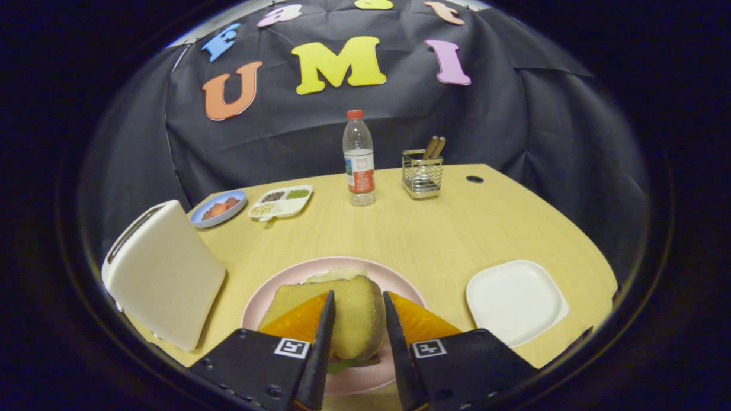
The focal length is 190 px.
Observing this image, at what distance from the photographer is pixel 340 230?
0.360 m

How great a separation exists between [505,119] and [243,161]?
1.217 m

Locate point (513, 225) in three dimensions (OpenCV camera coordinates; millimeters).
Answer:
(289, 42, 288)

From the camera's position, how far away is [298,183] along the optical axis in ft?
2.040

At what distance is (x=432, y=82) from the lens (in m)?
0.590

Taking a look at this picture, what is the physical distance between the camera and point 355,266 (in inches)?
9.19

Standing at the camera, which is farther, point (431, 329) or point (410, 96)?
point (410, 96)

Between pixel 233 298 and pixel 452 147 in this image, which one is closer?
pixel 233 298

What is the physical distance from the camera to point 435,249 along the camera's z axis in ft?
0.905

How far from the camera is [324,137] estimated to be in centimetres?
69.9

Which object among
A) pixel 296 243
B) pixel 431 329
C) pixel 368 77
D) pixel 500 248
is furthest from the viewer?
pixel 368 77

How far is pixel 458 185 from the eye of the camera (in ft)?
1.612

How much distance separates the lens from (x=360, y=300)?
12.9 centimetres

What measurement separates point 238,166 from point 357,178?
635mm

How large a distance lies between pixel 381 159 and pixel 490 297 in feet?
2.276

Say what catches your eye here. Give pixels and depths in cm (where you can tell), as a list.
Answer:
- wooden table [409,230]: 33.3 cm
- bottle [359,159]: 38.1 cm
- blue dish [219,208]: 44.0 cm
- bread [356,316]: 11.4 cm
- white tray [515,301]
- pink plate [397,283]: 20.4 cm

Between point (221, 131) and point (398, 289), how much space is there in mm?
940

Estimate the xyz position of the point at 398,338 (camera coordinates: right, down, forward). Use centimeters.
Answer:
(1.7, 7.8, 7.4)
